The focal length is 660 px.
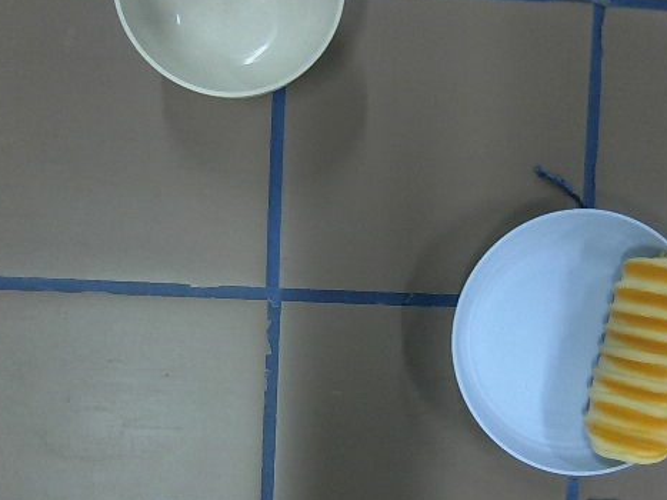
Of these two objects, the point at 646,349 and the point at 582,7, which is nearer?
the point at 646,349

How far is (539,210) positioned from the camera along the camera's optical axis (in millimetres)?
522

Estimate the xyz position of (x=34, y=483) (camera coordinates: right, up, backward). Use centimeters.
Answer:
(-22.6, -17.7, -49.1)

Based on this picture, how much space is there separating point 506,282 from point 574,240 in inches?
2.44

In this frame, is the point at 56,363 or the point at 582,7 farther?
the point at 582,7

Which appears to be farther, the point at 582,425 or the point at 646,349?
the point at 582,425

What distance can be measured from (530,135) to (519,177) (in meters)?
0.034

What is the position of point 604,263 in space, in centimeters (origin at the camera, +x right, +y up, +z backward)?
(21.3, -1.1, -52.2)

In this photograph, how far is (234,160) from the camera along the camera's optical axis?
1.655 ft

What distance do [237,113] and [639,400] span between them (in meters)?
0.362

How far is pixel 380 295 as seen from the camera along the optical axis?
0.512m

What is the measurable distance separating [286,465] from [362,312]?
132 mm

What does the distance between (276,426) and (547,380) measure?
215mm

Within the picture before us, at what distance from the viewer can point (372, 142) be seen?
1.680 feet

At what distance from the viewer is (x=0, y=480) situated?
489 millimetres

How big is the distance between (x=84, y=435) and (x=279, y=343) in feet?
0.532

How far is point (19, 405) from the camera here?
491mm

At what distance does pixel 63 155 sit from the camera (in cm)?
49.5

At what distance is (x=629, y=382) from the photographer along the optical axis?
0.479 metres

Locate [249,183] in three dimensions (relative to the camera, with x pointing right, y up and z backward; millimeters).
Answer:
(-64, 50, -505)

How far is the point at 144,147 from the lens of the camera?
0.500 metres
